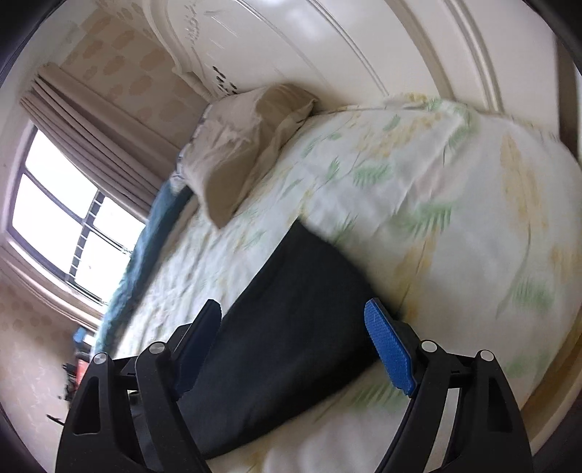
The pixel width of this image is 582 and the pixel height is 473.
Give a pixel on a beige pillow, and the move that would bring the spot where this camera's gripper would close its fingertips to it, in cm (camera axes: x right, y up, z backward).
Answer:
(247,153), offset (-10.3, 23.1, -32.0)

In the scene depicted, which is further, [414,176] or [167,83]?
[167,83]

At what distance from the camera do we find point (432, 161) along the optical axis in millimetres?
172

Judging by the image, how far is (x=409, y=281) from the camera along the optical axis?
0.14 meters

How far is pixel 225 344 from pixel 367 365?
15.6cm

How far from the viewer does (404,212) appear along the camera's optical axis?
0.17 metres

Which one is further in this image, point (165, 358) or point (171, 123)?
point (171, 123)

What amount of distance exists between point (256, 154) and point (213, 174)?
108 millimetres

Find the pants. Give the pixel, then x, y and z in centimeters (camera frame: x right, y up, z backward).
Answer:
(291, 328), at (-0.3, -7.2, -17.8)

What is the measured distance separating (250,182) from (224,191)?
6.1cm

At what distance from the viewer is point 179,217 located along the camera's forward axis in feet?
2.51

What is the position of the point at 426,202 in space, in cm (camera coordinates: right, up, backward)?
(11.1, 3.4, -16.2)

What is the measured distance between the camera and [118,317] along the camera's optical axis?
78.6cm

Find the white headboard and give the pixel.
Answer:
[327,47]

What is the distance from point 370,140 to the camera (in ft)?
0.84

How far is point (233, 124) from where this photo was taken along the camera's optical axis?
1.620 feet

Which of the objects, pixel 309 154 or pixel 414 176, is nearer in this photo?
pixel 414 176

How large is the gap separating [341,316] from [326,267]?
0.05 meters

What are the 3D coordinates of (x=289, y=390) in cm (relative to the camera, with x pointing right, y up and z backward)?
(-0.4, -11.1, -14.1)

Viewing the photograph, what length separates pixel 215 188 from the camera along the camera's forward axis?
0.46 metres
